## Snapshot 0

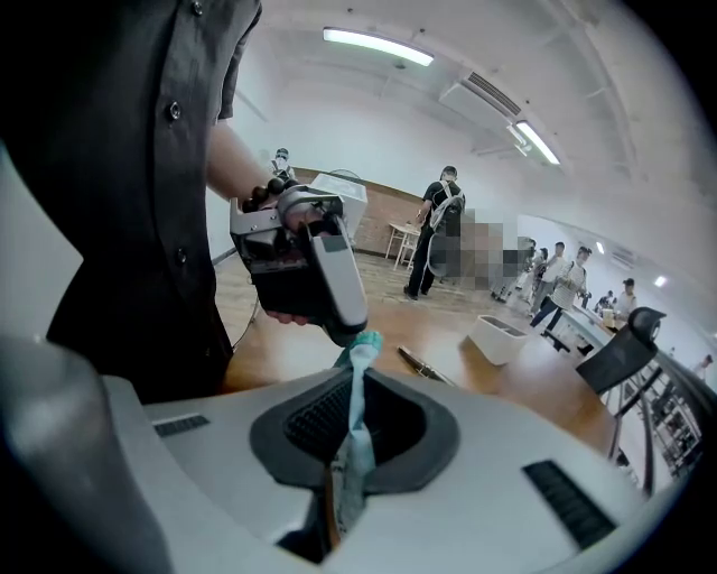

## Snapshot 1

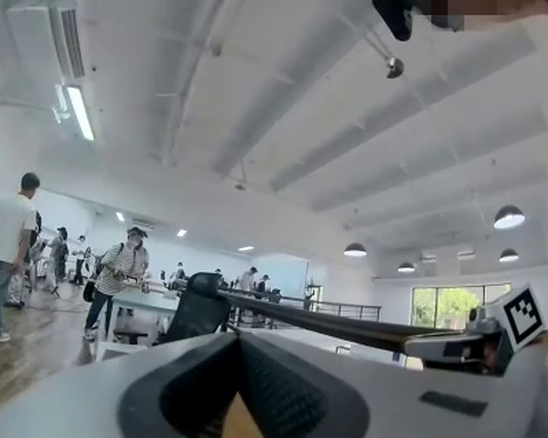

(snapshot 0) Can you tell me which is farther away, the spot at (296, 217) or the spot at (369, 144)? spot at (369, 144)
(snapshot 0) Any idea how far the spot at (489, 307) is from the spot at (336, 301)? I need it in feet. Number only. 11.0
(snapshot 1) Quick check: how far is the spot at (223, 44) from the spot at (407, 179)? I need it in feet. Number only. 13.0
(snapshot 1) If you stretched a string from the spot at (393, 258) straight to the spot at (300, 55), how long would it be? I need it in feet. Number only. 18.7
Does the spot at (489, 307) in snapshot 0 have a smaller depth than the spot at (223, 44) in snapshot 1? No.
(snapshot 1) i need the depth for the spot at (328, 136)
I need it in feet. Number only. 11.4
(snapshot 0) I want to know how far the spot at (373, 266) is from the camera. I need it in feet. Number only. 9.7
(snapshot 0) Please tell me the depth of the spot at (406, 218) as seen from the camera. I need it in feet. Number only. 10.5
